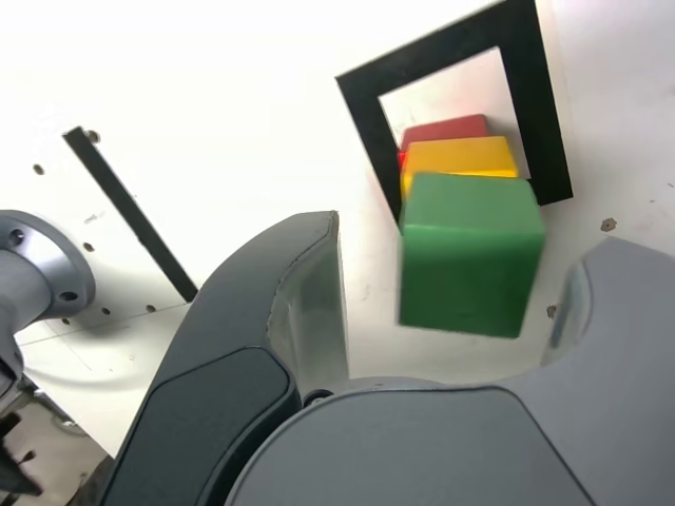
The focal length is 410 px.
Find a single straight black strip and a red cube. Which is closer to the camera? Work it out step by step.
Single straight black strip: pixel (127, 207), depth ≈ 29.8 cm
Red cube: pixel (445, 131), depth ≈ 21.2 cm
Comparison: 21.2 < 29.8
Closer: red cube
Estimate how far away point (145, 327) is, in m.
0.37
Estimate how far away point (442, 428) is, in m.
0.06
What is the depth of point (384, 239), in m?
0.26
